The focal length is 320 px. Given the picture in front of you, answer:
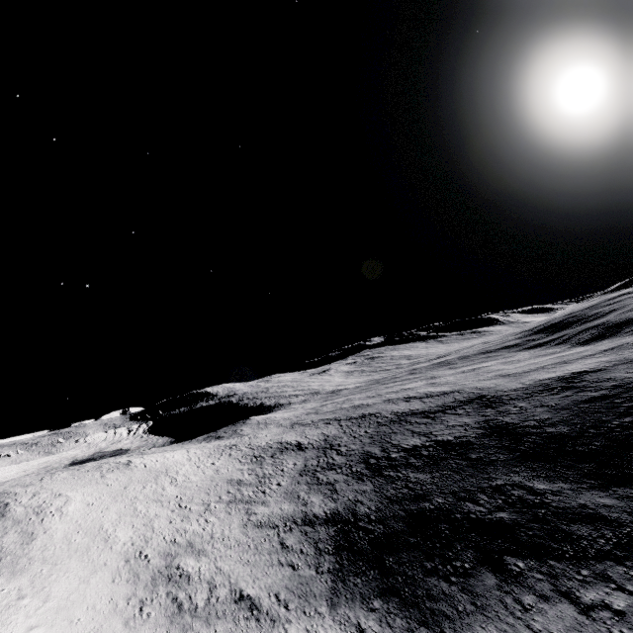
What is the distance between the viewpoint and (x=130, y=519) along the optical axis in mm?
45375

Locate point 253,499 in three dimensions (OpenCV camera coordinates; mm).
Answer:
(-10139, 29618, 51094)

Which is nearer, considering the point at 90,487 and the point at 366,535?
the point at 366,535

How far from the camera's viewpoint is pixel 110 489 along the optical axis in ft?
173

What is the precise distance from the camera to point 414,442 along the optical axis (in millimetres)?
59000

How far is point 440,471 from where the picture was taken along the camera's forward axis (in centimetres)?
4653

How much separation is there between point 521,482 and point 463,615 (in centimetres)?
1866

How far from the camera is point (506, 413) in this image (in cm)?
5734

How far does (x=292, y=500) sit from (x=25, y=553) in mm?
32539

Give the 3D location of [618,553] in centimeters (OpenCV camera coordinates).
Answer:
(2361, 1851, 2473)

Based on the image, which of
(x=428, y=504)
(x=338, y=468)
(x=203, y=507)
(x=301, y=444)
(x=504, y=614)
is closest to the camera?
(x=504, y=614)

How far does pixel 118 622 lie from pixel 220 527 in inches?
608

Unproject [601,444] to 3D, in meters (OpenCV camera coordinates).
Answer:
(34.48, 15.48, 38.25)

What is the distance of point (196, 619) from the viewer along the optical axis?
30031 mm

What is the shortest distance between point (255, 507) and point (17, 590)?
87.7 feet

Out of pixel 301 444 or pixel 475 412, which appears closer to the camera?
pixel 475 412

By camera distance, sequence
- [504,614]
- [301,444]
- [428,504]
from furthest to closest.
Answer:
1. [301,444]
2. [428,504]
3. [504,614]

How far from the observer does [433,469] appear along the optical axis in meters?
47.7

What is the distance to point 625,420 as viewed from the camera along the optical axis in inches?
1598

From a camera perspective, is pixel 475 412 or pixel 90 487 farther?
pixel 475 412

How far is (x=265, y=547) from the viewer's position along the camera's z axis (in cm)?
3947

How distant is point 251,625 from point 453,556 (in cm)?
2004

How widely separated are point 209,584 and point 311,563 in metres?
11.2
